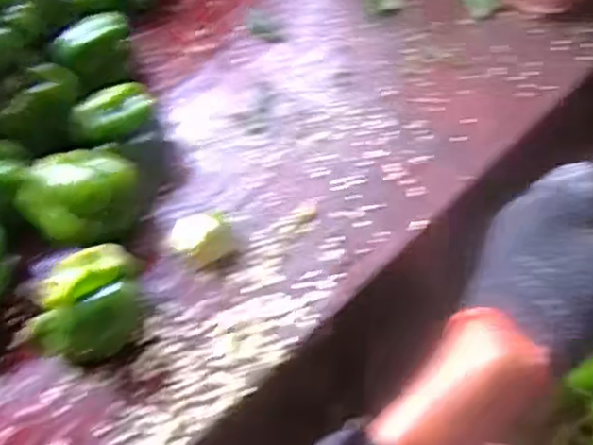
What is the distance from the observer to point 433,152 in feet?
1.983

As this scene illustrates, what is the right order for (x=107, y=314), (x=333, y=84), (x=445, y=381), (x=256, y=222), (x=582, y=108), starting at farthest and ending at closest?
(x=582, y=108)
(x=333, y=84)
(x=256, y=222)
(x=107, y=314)
(x=445, y=381)

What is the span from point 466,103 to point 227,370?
0.316m

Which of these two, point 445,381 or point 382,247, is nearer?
point 445,381

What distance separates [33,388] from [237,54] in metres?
0.361

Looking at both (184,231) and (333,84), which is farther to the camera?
(333,84)

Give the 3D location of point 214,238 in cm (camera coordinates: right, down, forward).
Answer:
(-6.3, 1.2, 57.9)

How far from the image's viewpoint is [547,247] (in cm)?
30.7

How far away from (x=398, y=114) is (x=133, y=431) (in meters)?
0.341

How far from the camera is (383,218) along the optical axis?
58.2cm

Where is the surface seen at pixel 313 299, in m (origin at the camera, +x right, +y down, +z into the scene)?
(0.016, 0.060, 0.562)

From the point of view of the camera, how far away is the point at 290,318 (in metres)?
0.558

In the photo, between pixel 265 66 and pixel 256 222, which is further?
pixel 265 66

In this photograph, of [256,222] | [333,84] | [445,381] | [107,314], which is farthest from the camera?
[333,84]

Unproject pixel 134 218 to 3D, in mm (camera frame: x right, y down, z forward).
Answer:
(-136, -5, 629)

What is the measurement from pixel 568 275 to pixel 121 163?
42.3 cm

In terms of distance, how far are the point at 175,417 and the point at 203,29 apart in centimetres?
41.0

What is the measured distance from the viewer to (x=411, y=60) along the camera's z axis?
666mm

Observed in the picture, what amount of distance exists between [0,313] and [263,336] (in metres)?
0.223

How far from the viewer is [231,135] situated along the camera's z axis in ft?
2.156

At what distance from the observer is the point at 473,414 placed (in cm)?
28.7

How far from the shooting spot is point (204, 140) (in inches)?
25.85

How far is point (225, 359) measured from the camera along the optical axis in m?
0.548
